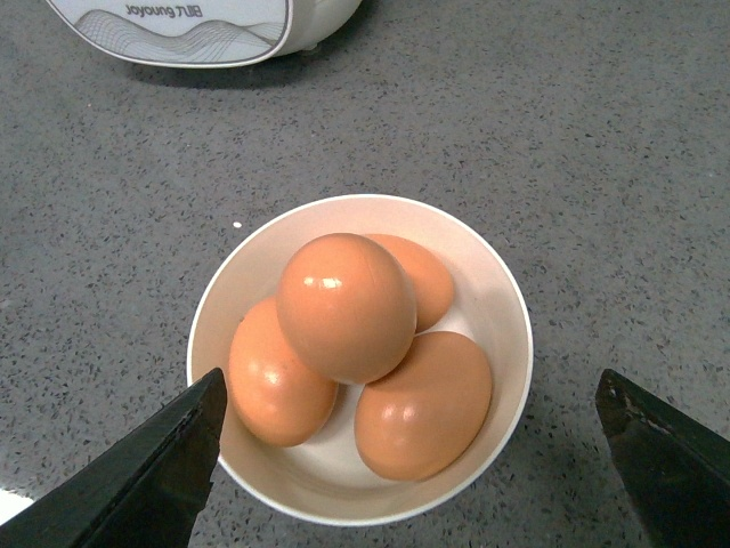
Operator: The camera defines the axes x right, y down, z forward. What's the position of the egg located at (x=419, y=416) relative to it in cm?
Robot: (1.7, 4.3, 14.4)
